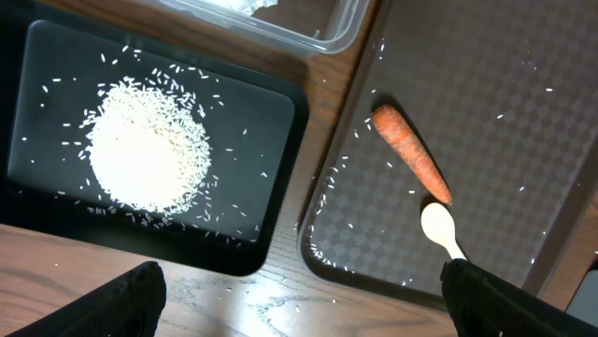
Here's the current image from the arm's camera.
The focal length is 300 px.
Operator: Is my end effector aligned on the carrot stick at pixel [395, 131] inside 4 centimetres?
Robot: no
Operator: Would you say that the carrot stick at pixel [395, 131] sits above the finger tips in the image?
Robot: Yes.
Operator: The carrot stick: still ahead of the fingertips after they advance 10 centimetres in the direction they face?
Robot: yes
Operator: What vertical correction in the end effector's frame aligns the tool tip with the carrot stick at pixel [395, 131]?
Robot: 2.4 centimetres down.
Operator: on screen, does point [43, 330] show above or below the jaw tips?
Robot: Below.
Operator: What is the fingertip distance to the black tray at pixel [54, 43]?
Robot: Approximately 31.9 centimetres.
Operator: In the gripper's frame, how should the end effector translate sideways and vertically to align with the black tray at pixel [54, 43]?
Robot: 22.2 centimetres left, 5.4 centimetres up.
